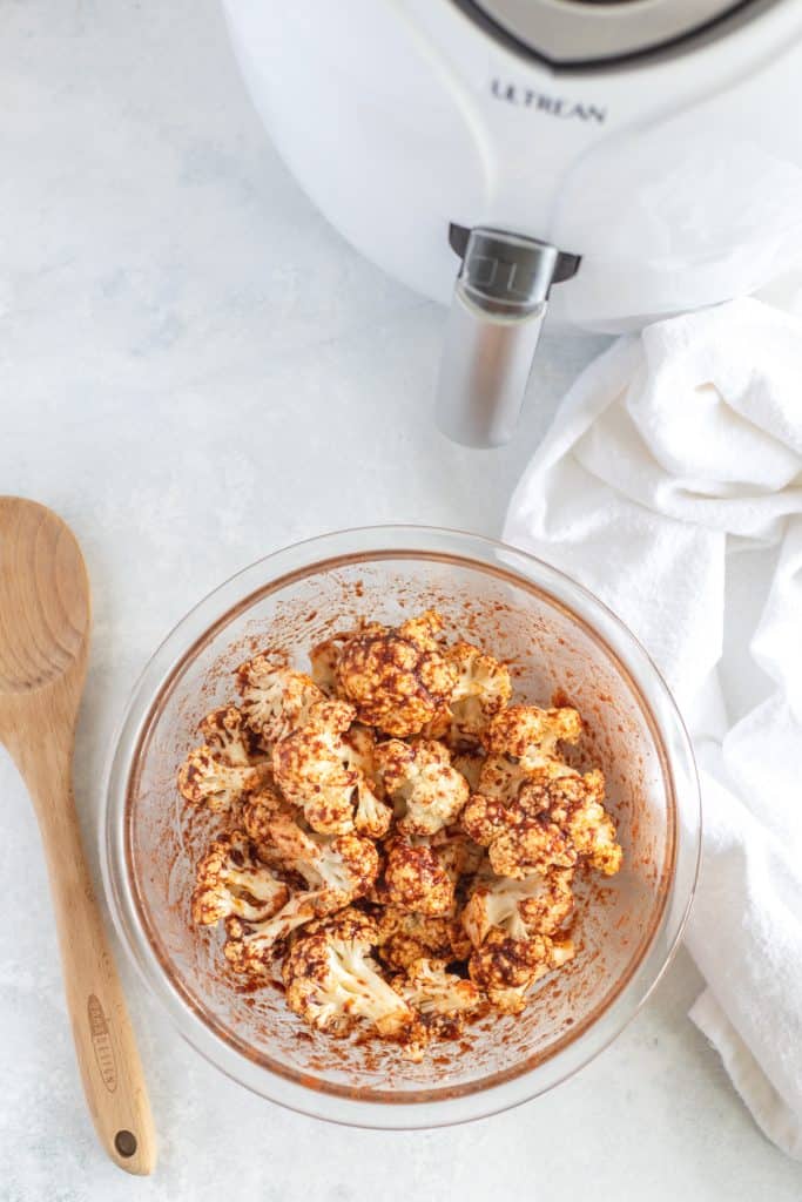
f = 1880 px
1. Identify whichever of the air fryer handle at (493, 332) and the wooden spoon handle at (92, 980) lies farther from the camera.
The wooden spoon handle.
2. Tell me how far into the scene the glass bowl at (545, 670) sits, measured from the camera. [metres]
0.811 metres.
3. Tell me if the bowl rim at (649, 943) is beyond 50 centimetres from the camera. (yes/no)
Yes.
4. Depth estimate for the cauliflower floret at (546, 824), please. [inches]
29.2 inches.
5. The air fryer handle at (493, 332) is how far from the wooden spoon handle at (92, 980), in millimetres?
334 millimetres.
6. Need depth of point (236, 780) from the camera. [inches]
30.3 inches.
